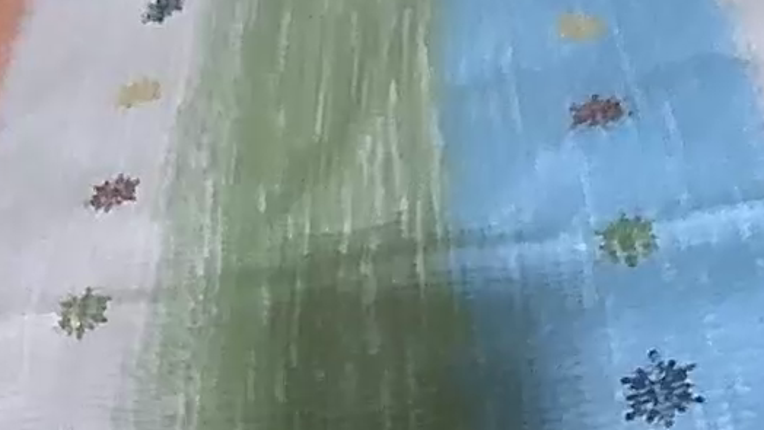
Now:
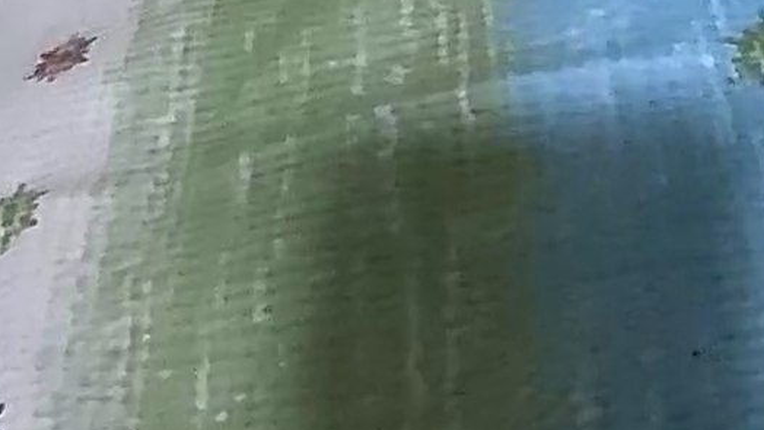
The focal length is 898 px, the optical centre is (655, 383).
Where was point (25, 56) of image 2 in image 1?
[78, 186]
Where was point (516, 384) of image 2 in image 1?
out of view
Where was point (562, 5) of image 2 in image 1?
[487, 199]
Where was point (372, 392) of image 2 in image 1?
out of view
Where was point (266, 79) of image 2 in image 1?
[277, 233]
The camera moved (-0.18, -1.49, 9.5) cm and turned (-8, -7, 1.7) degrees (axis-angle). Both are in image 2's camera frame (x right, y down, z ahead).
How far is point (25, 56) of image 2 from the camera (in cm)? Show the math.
Match in image 1: (78, 186)
Lens distortion: too large to triangulate
Estimated depth ≈ 20.5 cm
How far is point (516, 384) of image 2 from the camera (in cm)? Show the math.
Match in image 1: out of view, so can't triangulate
Estimated depth ≈ 15.7 cm
